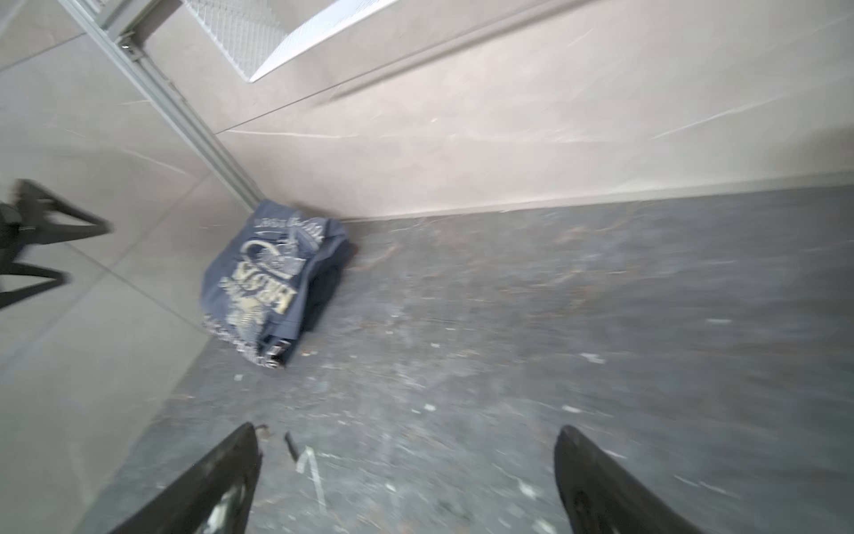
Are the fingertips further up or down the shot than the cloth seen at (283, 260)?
down
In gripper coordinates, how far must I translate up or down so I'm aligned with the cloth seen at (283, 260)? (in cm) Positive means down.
12.5
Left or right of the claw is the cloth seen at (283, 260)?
left
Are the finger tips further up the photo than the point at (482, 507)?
yes
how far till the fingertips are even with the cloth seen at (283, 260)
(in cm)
37.8
